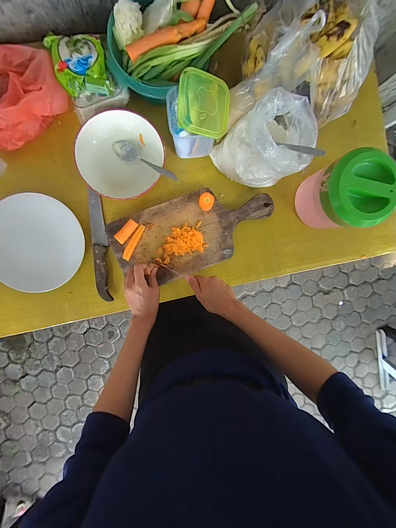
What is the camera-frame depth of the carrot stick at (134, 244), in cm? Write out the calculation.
Edge pixels: (141, 224), (124, 260)
Real size across the line of sight ≈ 8.5 cm
Size in pixels = √((141 − 124)² + (260 − 224)²) = 40 px
Focal length ≈ 220 px
Distance = focal length × real size ÷ size in pixels = 220 × 8.5 ÷ 40 = 46.8 cm
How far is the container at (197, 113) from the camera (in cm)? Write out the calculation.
Edge pixels: (193, 67), (193, 158)
Real size across the line of sight ≈ 17.8 cm
Size in pixels = 158 − 67 = 91 px
Distance = focal length × real size ÷ size in pixels = 220 × 17.8 ÷ 91 = 43.0 cm
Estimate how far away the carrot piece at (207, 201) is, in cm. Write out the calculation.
Edge pixels: (206, 192), (206, 211)
Real size across the line of sight ≈ 4.2 cm
Size in pixels = 211 − 192 = 19 px
Distance = focal length × real size ÷ size in pixels = 220 × 4.2 ÷ 19 = 48.6 cm
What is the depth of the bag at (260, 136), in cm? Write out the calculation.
Edge pixels: (308, 99), (229, 178)
Real size across the line of sight ≈ 21.7 cm
Size in pixels = √((308 − 229)² + (178 − 99)²) = 112 px
Distance = focal length × real size ÷ size in pixels = 220 × 21.7 ÷ 112 = 42.6 cm
